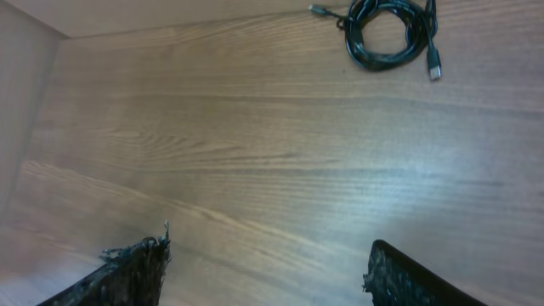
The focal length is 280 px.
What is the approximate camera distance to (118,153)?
24.86 inches

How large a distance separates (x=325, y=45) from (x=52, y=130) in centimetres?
79.6

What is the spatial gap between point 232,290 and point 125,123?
448 millimetres

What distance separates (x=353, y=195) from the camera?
0.39 metres

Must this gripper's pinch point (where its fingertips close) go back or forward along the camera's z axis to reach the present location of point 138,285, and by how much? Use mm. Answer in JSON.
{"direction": "back", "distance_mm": 20}

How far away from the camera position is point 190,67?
582 millimetres

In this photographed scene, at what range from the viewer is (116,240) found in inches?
22.80

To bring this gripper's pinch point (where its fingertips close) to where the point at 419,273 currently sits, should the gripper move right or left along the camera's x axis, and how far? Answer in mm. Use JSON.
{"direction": "right", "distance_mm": 37}

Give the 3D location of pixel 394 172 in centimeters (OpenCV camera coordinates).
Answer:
(16.9, 2.9, 37.0)

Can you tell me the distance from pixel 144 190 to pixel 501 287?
58.7cm

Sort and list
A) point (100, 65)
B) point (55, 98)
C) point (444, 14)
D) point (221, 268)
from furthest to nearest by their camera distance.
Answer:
point (55, 98) > point (100, 65) > point (221, 268) > point (444, 14)

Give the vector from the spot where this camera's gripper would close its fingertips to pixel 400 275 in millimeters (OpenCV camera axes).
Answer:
(34, -2, -23)

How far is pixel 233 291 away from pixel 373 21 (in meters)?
0.48

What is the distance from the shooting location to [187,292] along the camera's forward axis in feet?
1.56

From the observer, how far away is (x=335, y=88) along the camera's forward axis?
431 mm

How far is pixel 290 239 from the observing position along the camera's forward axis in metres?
0.41

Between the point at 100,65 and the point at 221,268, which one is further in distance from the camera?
the point at 100,65

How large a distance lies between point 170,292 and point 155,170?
235 millimetres

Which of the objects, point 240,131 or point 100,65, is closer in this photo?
point 240,131

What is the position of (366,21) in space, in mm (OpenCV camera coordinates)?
(150, -200, 422)

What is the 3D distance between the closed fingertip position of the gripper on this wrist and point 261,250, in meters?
0.36

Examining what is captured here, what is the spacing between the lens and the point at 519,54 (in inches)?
13.18

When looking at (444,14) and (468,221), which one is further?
(444,14)

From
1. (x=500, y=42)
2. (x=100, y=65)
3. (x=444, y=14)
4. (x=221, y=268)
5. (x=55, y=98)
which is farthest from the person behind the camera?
(x=55, y=98)

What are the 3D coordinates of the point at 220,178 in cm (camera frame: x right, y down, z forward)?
(-8.7, 4.8, 49.3)

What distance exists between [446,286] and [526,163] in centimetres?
35.5

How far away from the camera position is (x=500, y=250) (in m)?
0.31
